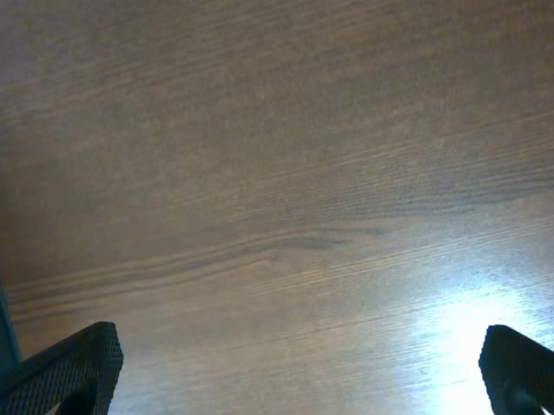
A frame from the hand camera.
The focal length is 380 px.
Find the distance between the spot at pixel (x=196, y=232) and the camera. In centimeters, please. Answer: 33.6 cm from the camera.
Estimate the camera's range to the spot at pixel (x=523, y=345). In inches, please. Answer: 3.0 in, roughly.
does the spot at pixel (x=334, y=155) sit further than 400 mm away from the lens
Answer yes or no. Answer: no
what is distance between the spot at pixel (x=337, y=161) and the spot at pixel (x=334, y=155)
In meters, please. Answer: About 0.007 m, straight-line.
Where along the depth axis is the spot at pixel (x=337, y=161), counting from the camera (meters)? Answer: Maybe 0.314 m.
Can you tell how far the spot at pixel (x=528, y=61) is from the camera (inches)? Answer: 11.3 in from the camera.
